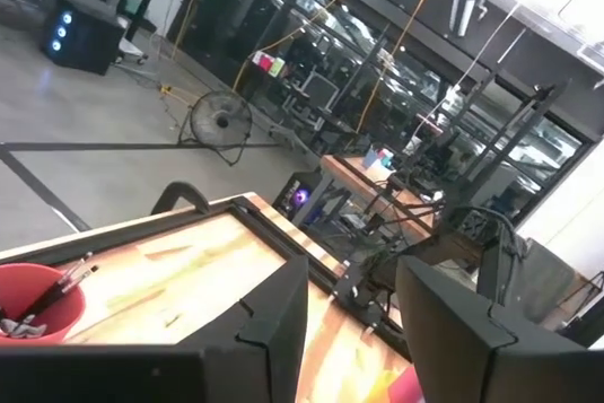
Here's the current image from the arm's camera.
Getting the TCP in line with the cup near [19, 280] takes 10.9 inches left and 4.5 inches down.
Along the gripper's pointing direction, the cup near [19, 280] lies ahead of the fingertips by 6.8 inches.
